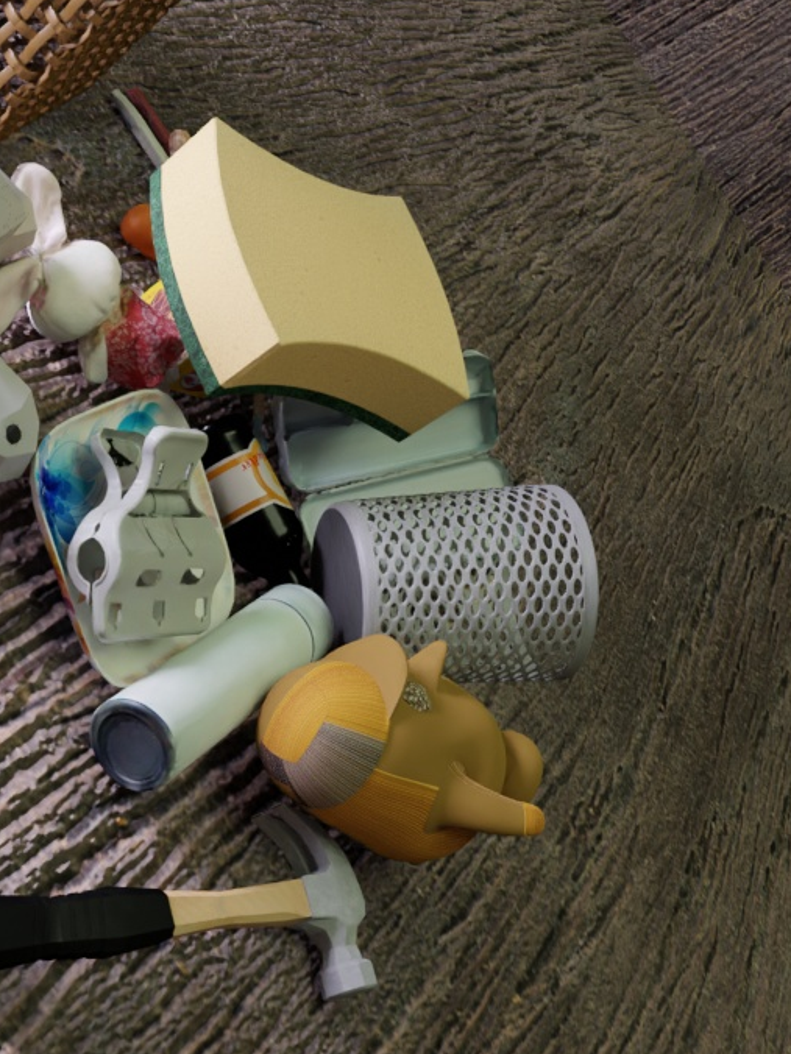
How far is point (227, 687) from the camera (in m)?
0.960
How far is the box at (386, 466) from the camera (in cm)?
121.9
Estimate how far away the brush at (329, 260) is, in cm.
109.7
